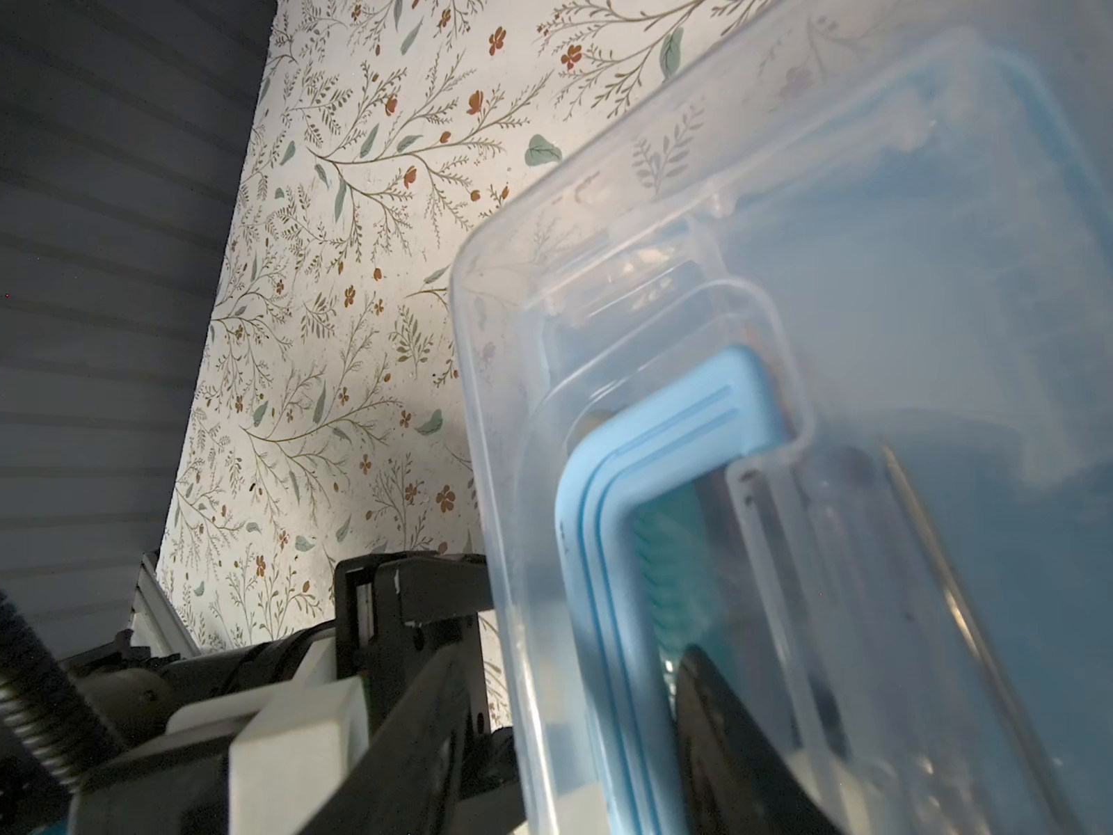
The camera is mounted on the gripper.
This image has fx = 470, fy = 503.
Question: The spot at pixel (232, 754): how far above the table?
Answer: Roughly 168 mm.

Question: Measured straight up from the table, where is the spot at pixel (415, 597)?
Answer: Roughly 101 mm.

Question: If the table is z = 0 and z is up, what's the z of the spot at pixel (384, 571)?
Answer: Roughly 107 mm.

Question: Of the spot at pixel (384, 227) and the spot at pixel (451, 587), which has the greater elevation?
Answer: The spot at pixel (451, 587).

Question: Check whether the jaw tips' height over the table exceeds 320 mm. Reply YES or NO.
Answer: NO.

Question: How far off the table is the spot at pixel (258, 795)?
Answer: Roughly 165 mm.

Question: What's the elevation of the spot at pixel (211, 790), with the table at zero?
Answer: Roughly 171 mm.

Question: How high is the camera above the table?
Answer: Roughly 212 mm.

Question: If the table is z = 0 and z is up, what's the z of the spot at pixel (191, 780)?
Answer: Roughly 173 mm.

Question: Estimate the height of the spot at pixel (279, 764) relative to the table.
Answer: Roughly 162 mm.

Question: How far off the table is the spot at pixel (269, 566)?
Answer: Roughly 0 mm.

